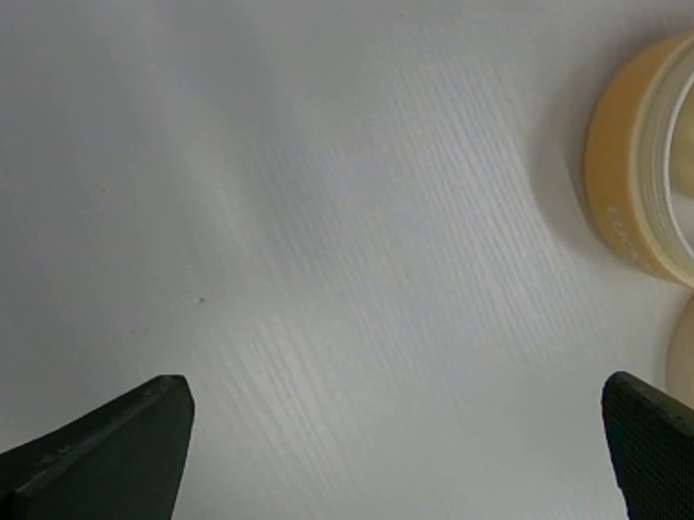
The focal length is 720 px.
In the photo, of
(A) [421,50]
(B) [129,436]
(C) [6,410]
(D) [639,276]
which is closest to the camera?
(B) [129,436]

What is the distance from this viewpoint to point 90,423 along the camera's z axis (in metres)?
0.12

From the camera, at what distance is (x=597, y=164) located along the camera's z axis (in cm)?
30.8

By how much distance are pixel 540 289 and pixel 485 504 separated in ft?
0.34

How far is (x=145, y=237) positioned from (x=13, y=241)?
0.150 ft

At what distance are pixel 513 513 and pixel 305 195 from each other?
0.593 feet

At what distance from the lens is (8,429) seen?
27.1cm

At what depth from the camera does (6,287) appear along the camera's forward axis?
0.27 meters

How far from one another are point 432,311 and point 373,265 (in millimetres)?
34

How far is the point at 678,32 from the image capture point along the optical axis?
32.7cm

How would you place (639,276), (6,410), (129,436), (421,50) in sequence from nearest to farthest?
1. (129,436)
2. (6,410)
3. (421,50)
4. (639,276)

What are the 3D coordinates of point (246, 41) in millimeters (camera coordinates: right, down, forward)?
(-37, -82, 278)

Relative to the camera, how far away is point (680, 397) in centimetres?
34.3

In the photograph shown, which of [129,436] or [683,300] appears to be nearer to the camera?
[129,436]

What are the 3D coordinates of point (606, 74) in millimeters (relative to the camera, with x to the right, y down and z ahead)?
(117, -83, 320)

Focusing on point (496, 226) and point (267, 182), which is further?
point (496, 226)

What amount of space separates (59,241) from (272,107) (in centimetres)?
9.4

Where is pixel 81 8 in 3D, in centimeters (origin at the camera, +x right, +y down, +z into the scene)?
(-9.3, -8.8, 26.2)

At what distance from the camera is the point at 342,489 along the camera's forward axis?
1.013 feet

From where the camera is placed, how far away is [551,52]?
1.022 ft

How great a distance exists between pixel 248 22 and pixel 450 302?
0.14 metres

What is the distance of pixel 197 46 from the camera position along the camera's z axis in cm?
27.3

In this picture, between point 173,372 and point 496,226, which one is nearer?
point 173,372
